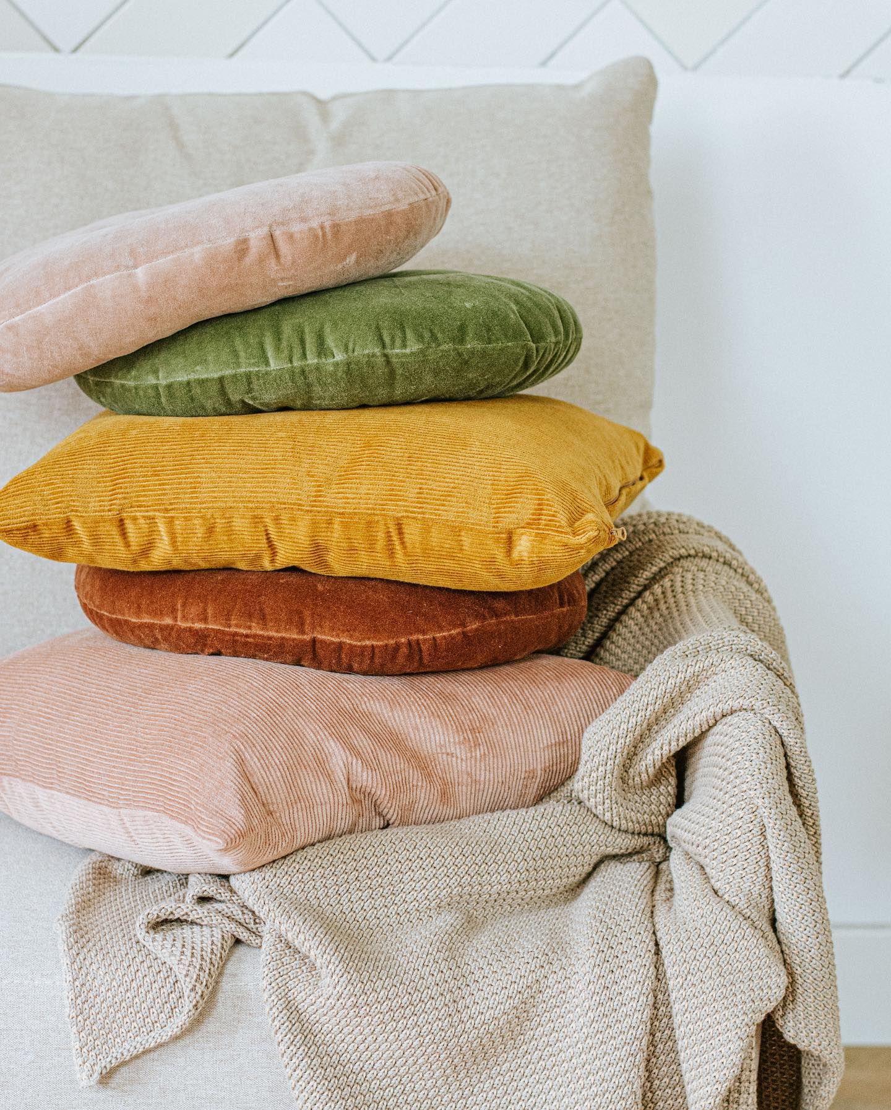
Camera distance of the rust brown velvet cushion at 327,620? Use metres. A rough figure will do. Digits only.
1.17
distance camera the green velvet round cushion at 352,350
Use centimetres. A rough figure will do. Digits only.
116
